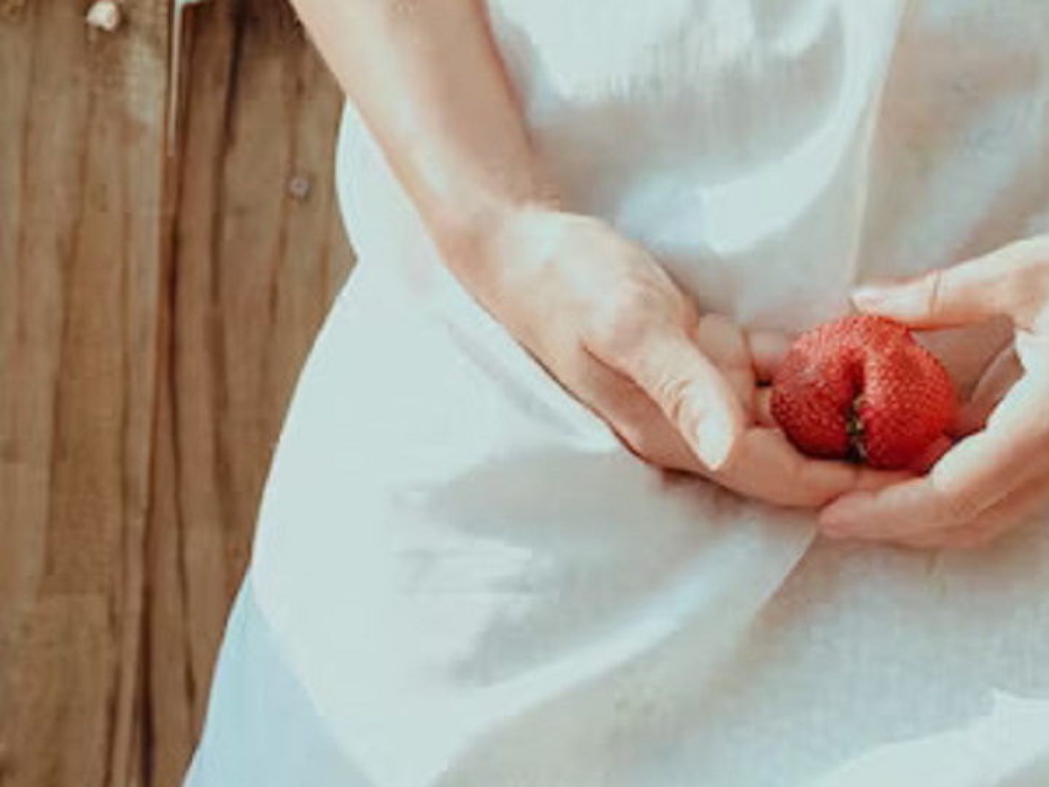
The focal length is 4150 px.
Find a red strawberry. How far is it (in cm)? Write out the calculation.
Location: (863, 394)
Opposite edges: (772, 379), (952, 410)
Size in the image = sqrt((952 - 772)^2 + (410 - 379)^2) = 183 px
Physical size ≈ 5.2 cm
Distance from the camera = focal length * physical size / size in the image = 4150 * 5.2 / 183 = 117.9 cm
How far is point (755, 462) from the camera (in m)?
1.193
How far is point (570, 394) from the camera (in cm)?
122.4
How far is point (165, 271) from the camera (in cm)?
160.8
